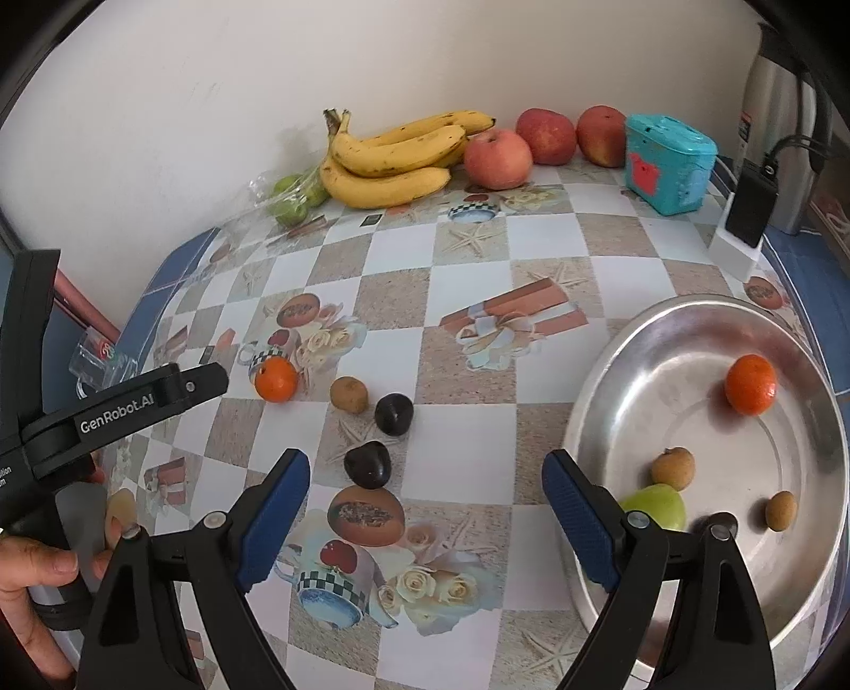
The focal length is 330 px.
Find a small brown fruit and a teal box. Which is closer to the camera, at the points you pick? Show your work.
Small brown fruit: pixel (348, 394), depth ≈ 21.1 cm
Teal box: pixel (667, 162), depth ≈ 18.6 cm
Comparison: 18.6 < 21.1
Answer: teal box
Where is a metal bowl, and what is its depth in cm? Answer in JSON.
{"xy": [627, 367], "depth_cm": 16.5}
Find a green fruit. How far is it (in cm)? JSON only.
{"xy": [656, 506], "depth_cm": 11.6}
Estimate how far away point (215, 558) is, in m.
0.054
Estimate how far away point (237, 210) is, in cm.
44.0
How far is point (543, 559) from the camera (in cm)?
14.6
